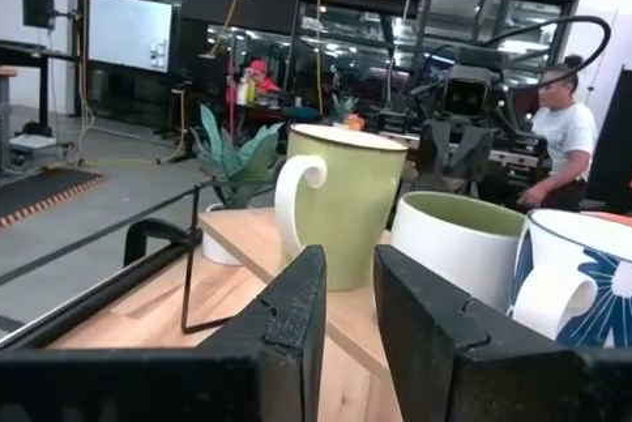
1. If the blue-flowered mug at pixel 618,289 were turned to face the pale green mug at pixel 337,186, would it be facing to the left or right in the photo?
left
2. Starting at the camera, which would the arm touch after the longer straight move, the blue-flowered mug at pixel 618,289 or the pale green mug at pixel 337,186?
the pale green mug
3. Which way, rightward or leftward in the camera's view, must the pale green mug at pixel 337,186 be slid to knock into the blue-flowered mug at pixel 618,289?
rightward
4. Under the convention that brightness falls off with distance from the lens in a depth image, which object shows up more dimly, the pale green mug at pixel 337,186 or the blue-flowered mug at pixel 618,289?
the pale green mug
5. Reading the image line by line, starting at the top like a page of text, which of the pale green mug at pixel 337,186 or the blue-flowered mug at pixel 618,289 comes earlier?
the pale green mug
